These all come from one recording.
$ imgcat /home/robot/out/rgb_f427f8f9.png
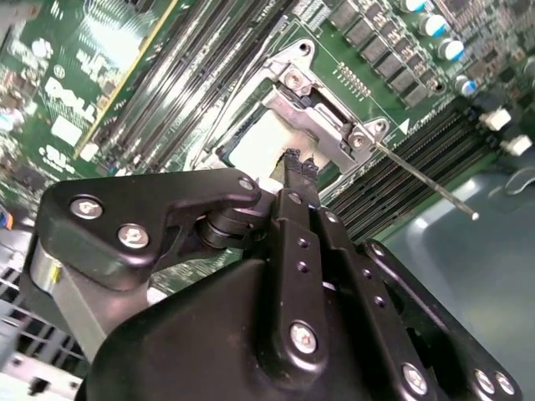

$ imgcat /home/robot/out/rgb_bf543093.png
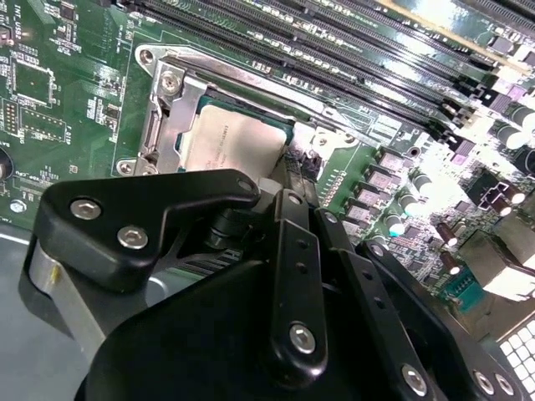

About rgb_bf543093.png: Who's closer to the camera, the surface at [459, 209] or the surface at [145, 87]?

surface at [145, 87]

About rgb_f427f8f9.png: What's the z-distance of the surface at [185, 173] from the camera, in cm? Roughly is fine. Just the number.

10

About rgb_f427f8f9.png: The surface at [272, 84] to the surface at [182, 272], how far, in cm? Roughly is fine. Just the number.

14

